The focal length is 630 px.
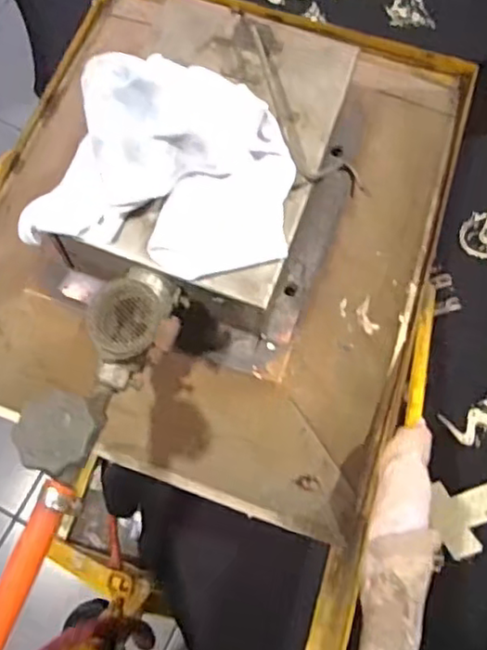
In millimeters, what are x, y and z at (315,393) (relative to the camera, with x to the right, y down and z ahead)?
(50, 45, 457)

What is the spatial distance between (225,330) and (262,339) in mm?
26

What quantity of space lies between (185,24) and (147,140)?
0.134 metres

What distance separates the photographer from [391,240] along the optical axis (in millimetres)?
506

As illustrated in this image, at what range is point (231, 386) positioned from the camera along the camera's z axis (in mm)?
445

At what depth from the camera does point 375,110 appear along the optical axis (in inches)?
19.63

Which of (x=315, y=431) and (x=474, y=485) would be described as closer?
(x=315, y=431)

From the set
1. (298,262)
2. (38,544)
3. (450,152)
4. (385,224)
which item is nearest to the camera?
(38,544)

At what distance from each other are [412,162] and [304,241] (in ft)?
0.471

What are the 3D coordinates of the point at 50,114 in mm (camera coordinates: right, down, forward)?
(-174, -190, 540)

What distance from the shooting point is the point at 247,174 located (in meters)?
0.394

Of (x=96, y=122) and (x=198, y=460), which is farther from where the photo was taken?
(x=198, y=460)

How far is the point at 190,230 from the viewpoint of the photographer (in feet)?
1.252

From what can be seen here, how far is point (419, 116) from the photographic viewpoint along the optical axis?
21.07 inches

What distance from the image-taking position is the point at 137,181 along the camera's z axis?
0.363 meters

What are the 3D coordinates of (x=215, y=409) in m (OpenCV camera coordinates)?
(-0.020, 0.056, 0.452)

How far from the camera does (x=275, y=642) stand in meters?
0.506

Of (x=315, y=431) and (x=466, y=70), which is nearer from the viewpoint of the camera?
(x=315, y=431)

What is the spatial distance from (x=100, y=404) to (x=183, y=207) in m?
0.128

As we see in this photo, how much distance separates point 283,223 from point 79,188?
0.129 metres

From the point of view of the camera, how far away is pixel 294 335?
44.9 cm

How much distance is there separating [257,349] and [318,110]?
16.8cm

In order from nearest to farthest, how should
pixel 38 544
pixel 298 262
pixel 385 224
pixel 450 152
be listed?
pixel 38 544 < pixel 298 262 < pixel 385 224 < pixel 450 152
